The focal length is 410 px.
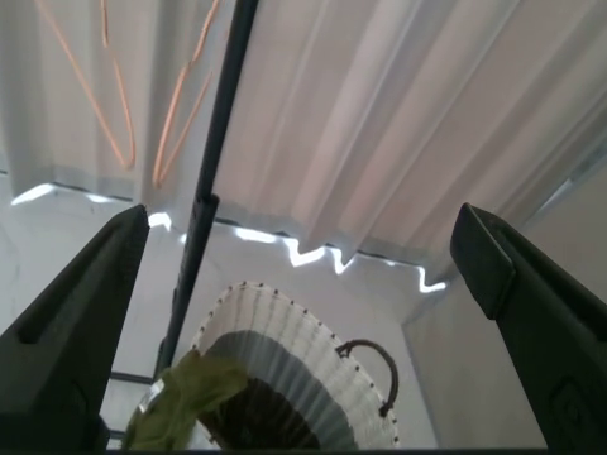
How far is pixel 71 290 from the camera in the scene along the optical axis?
0.150 metres

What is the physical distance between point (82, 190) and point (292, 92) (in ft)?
2.754

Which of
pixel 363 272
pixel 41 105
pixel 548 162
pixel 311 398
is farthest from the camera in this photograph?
pixel 363 272

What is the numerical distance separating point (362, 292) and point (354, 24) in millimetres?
934

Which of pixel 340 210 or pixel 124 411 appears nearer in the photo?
pixel 124 411

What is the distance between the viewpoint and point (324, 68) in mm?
1158

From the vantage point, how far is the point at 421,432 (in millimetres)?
1266

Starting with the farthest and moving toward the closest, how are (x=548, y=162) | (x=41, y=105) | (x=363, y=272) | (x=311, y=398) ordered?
1. (x=363, y=272)
2. (x=548, y=162)
3. (x=41, y=105)
4. (x=311, y=398)

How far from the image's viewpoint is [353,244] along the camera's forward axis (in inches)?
62.36

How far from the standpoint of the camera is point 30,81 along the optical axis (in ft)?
3.663

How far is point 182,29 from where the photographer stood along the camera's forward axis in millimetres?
1035

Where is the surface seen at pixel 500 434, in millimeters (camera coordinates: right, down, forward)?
(506, 535, 1093)

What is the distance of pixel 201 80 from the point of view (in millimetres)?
1114

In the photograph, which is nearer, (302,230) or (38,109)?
(38,109)

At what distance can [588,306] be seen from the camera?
147 millimetres

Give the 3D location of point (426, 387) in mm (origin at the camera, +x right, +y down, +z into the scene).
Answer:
(395, 517, 1353)

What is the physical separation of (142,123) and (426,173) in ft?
3.107

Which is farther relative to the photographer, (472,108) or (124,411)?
(472,108)

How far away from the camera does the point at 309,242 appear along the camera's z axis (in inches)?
61.58

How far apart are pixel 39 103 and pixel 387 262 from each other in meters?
1.381

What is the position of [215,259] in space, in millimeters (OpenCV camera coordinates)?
(-318, 115, 1448)

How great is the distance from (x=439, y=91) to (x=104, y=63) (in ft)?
3.142

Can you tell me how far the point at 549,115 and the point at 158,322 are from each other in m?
1.351
